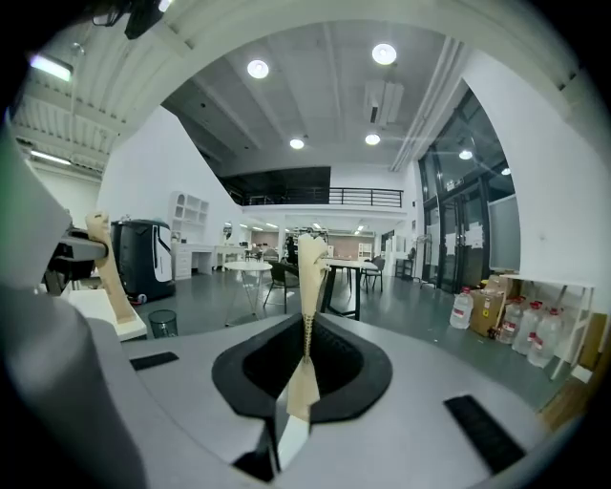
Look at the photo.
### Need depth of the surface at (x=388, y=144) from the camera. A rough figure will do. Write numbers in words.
sixteen feet

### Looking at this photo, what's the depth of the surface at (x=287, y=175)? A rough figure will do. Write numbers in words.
twenty-five feet

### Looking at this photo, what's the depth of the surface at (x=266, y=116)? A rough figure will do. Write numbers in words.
fifteen feet

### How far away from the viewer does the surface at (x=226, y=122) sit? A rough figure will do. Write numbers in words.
sixteen feet

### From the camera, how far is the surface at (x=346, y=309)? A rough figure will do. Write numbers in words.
seven feet

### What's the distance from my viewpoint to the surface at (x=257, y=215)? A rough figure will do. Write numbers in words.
twenty-three feet

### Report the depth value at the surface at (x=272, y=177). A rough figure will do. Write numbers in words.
twenty-six feet

